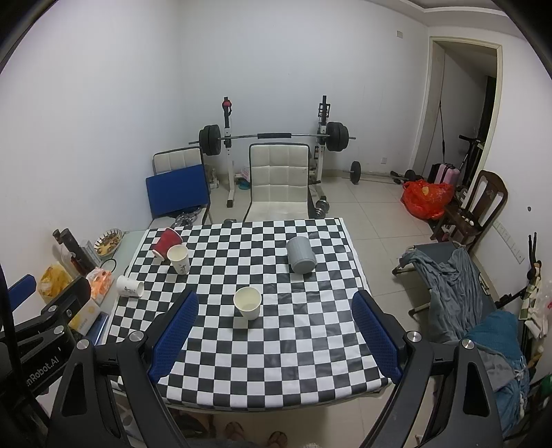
Query: What's the camera depth reading for point (367, 208) (feet)? Answer in a sentence.
Result: Point (367, 208) sits about 7.5 feet away.
Query: Which is the more distant of point (133, 122) and point (231, 128)? Answer in a sentence.
Result: Point (231, 128) lies farther out.
Query: Okay, how far behind point (257, 102) does point (434, 175) sit (feet)? Tell me briefly.
Result: About 1.4 feet further away.
Query: Any idea how far point (133, 122) is from point (367, 208) (feet)? Tell me briefly.
Result: Estimated: 7.9 feet.
Query: Depth of point (373, 70) from the viewer (feet)? Tell me briefly.
Result: Somewhere near 5.8 feet.
Query: Could you estimate how far point (395, 272) is from the camera (feet)? Answer in a sentence.
Result: I'd estimate 5.1 feet.
